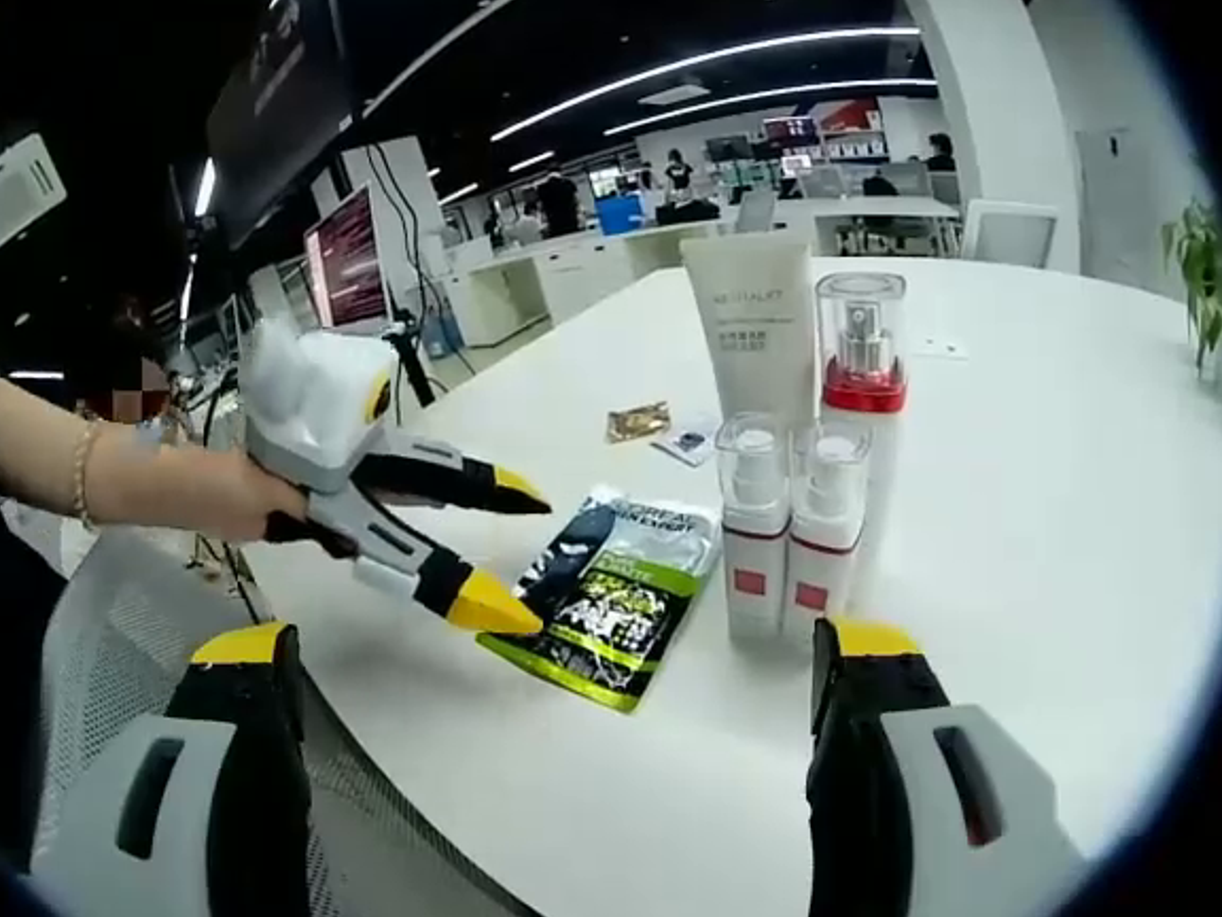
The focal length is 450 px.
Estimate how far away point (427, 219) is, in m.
4.37
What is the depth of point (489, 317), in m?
3.81
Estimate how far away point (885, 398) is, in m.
0.14
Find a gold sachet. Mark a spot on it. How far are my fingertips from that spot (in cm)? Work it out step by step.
Where the fingertips would meet: pixel (592, 613), depth ≈ 12.8 cm
Gold sachet: pixel (639, 419), depth ≈ 45.9 cm
Forward = object depth - fingertip depth = 45.9 - 12.8 = 33.1 cm
Right of the fingertips ≈ 7.6 cm
Down from the fingertips ≈ -6.7 cm
Straight-line distance = √(forward² + right² + down²) = √(33.1² + 7.6² + (-6.7)²) = 34.6 cm
